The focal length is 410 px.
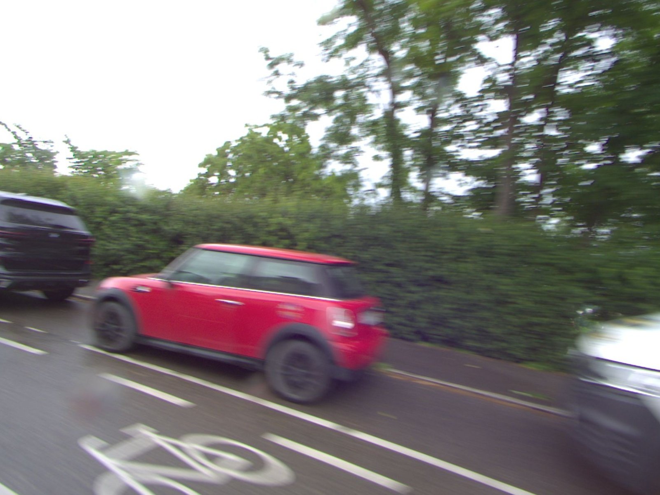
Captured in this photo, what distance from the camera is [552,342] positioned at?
20.9 ft

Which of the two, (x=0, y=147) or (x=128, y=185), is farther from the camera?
(x=0, y=147)

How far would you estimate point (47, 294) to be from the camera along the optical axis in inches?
296

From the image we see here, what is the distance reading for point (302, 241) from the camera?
7925 millimetres

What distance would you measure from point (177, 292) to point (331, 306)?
1794 mm

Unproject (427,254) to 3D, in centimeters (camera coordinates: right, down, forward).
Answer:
(178, 12, 735)

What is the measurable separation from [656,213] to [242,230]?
751 centimetres

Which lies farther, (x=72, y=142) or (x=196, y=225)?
(x=72, y=142)

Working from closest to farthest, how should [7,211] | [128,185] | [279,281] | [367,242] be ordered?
[279,281], [7,211], [367,242], [128,185]

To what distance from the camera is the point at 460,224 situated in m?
7.21

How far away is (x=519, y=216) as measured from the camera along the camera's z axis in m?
7.79

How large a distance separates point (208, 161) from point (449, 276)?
1808 centimetres

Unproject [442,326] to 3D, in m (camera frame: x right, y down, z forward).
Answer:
(1.98, 1.33, 7.10)

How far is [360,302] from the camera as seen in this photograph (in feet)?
14.1

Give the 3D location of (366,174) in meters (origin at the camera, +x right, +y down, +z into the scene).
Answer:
(1.13, -2.18, 12.66)

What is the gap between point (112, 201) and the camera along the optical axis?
10.3 metres

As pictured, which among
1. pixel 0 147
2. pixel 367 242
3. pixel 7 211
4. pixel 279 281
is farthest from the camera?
pixel 0 147

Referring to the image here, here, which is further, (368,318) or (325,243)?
(325,243)

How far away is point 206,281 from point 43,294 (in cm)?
510

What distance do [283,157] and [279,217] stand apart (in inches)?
534

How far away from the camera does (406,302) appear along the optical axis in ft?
24.0

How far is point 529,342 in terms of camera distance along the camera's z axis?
6.38 m

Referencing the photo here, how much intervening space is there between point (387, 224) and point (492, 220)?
6.51 ft
